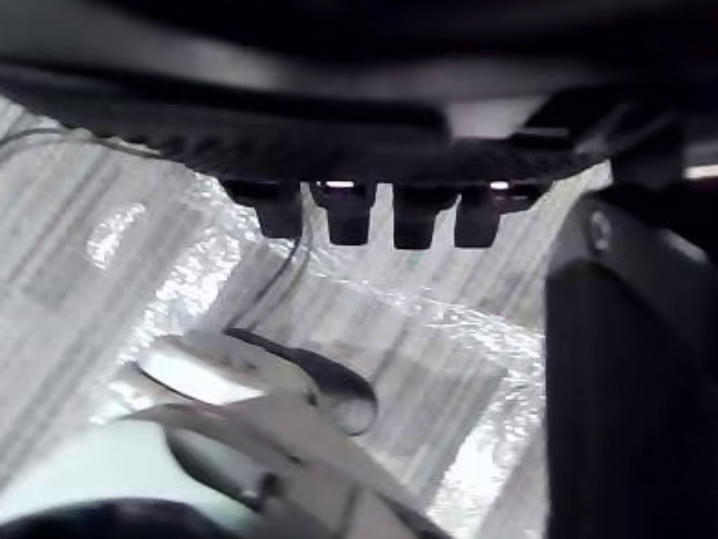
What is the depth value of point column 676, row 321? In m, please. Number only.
0.049
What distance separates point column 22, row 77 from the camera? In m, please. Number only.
0.061
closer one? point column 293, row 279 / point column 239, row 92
point column 239, row 92
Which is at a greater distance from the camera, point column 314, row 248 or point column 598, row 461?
point column 314, row 248
